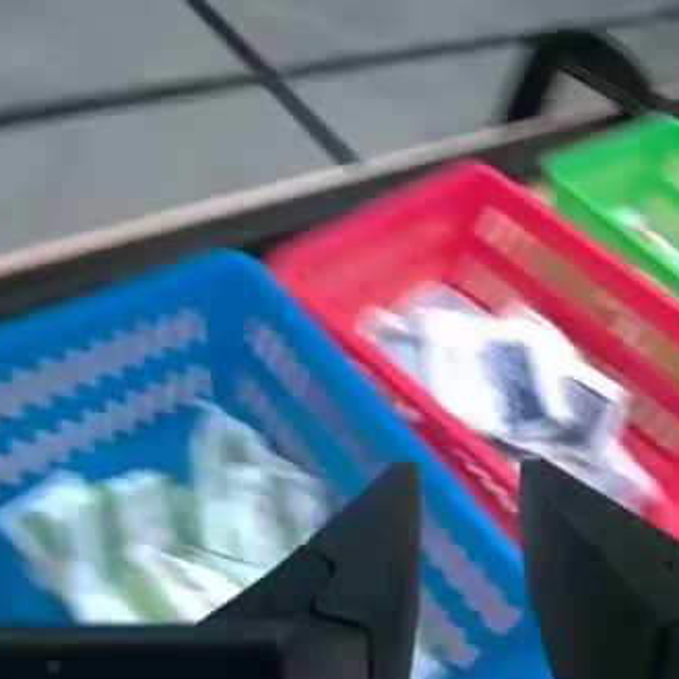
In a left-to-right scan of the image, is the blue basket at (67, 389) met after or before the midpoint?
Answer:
before
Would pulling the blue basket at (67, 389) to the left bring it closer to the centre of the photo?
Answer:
no
